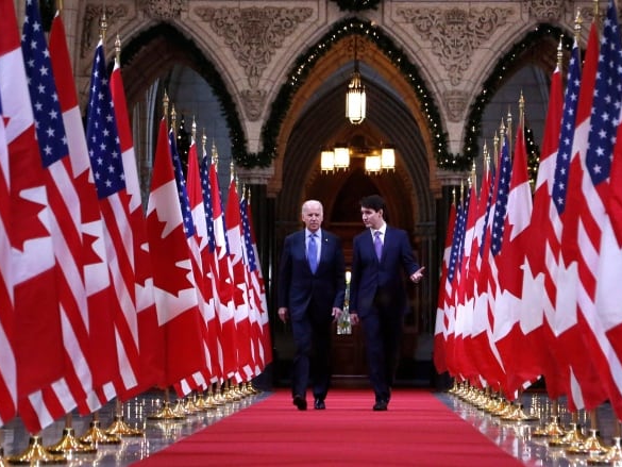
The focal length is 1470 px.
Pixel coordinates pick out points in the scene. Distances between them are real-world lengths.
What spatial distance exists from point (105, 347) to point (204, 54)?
1504cm

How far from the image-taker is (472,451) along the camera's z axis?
898cm

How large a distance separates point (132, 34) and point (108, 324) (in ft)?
48.4

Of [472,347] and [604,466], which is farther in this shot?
[472,347]

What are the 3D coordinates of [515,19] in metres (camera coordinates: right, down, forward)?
(3.37, -3.53, 24.15)

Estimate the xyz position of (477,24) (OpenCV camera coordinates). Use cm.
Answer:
(277, -346, 2426)

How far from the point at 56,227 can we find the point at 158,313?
3.78 metres

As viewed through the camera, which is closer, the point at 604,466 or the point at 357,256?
the point at 604,466

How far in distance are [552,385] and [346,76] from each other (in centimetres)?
2594

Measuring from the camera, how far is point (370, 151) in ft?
97.3

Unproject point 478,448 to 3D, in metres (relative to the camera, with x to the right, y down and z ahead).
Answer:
(1.07, 1.37, 9.32)

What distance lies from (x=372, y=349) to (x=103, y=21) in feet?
15.5

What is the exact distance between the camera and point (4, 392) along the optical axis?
7.27 m

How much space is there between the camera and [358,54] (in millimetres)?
26065

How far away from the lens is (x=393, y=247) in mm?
14756

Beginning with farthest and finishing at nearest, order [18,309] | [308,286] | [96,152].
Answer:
[308,286]
[96,152]
[18,309]

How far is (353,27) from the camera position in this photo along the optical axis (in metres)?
24.3

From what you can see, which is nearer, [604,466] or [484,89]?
[604,466]

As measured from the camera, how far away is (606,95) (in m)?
8.99

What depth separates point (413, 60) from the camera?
24.2 metres

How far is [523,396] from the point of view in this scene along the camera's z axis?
837 inches

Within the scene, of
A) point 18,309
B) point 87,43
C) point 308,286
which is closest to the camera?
point 18,309

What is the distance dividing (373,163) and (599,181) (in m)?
20.3
